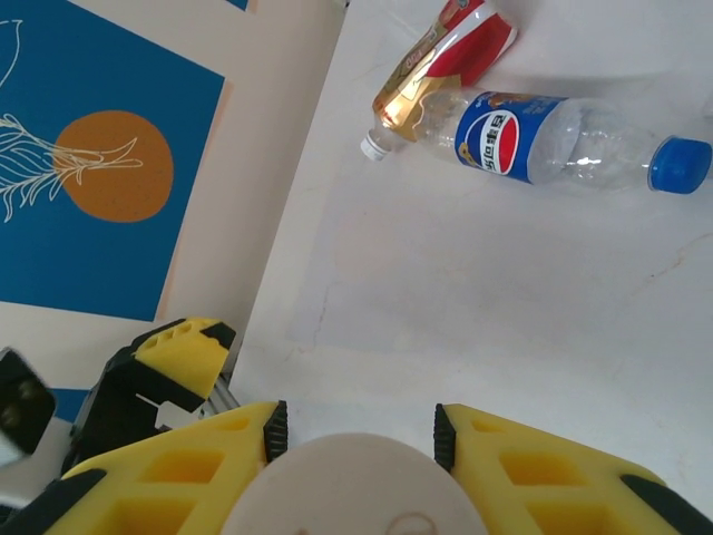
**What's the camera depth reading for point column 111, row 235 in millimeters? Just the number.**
649

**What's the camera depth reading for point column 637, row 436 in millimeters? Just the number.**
260

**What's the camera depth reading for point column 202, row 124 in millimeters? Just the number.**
686

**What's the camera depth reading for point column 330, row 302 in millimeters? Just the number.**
546

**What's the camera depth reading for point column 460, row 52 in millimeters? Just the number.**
386

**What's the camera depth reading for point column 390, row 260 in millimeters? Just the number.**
474

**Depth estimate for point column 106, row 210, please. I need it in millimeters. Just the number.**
637

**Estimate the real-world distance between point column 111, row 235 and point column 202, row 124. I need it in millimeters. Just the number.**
219

